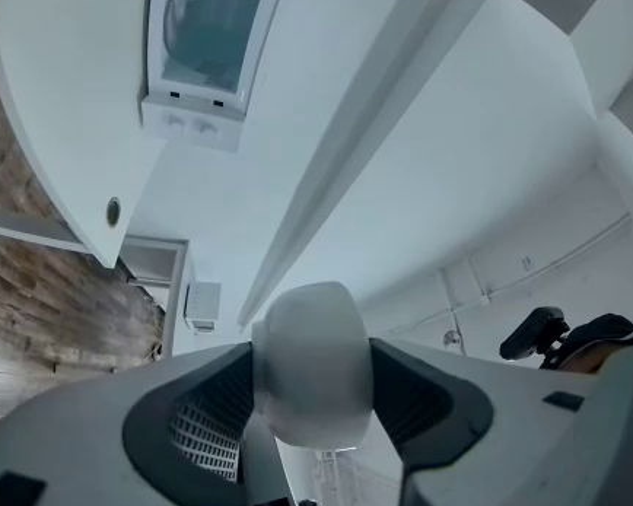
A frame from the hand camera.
In three-dimensional space, how far apart are the surface at (333,200) and the surface at (196,136)?
~0.698 meters
At what distance from the camera does the surface at (225,203) appear?
~1.093 meters
the surface at (196,136) or the surface at (260,290) nearer to camera
The surface at (196,136)
depth check: the surface at (445,183) beyond the surface at (490,379)? Reply YES or NO.
YES
